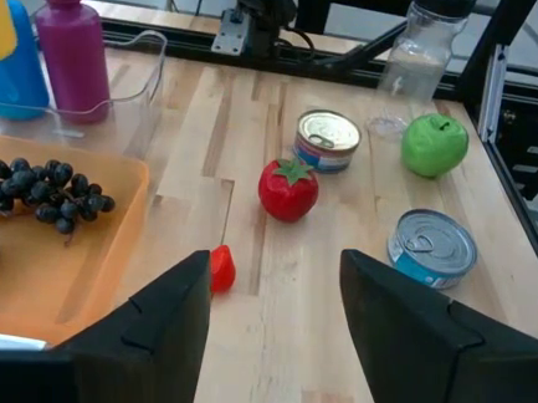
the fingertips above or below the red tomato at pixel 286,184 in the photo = below
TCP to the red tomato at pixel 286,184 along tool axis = 30.4 centimetres
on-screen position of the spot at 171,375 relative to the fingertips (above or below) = below
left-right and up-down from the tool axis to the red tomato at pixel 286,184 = right 3.5 centimetres; down 8.0 centimetres
